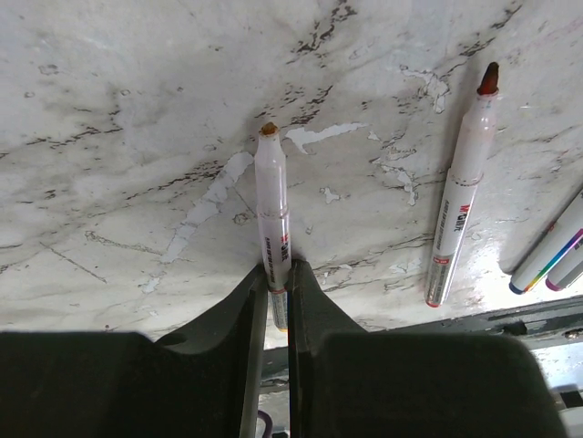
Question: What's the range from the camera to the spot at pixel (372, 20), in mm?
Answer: Roughly 70 mm.

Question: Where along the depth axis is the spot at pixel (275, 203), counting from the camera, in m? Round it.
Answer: Roughly 0.11 m.

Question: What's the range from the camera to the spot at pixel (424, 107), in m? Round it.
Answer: Roughly 0.09 m.

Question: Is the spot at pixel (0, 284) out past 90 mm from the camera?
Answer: Yes.

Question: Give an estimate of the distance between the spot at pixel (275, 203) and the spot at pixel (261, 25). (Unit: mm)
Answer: Roughly 51 mm.

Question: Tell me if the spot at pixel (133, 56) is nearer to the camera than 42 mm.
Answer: No.

